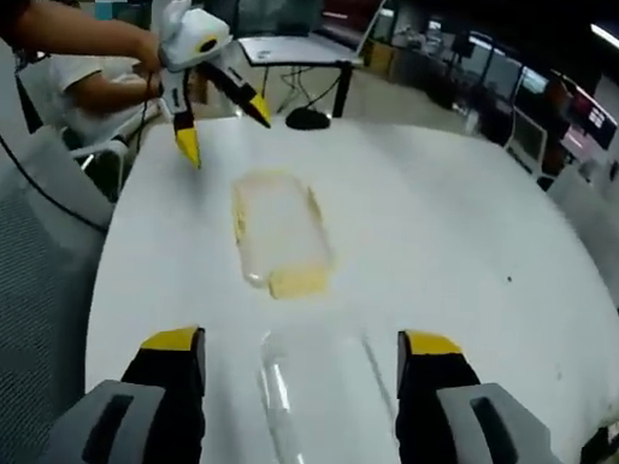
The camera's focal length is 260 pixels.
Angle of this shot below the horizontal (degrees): 48
